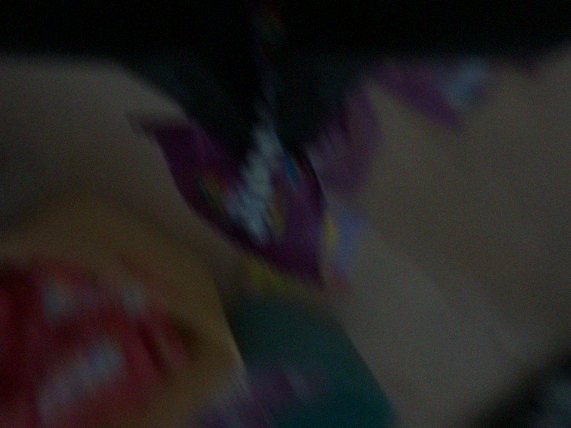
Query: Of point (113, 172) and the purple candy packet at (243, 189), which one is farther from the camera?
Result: Point (113, 172)
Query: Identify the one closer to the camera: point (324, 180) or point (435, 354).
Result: Point (324, 180)
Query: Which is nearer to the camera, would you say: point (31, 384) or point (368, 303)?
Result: Point (31, 384)
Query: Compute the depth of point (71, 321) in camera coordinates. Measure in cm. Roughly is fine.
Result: 24 cm
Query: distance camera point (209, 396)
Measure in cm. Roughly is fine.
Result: 23 cm
